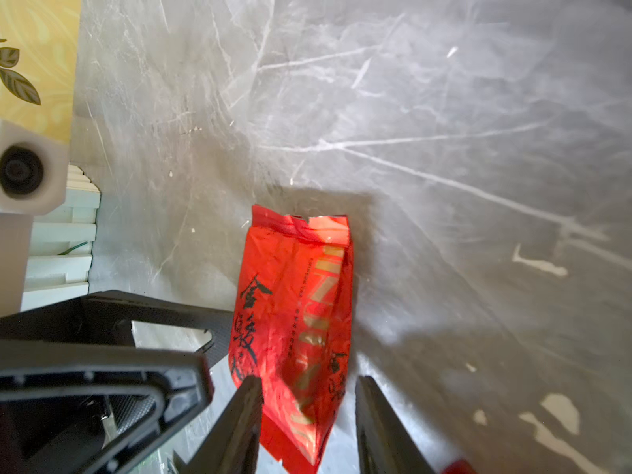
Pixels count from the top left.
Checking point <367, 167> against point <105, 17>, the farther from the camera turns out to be point <105, 17>.
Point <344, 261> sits 11.2 cm from the camera.
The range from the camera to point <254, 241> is 12.6 cm.
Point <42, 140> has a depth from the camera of 10.6 cm.
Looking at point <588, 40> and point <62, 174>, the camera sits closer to point <588, 40>.
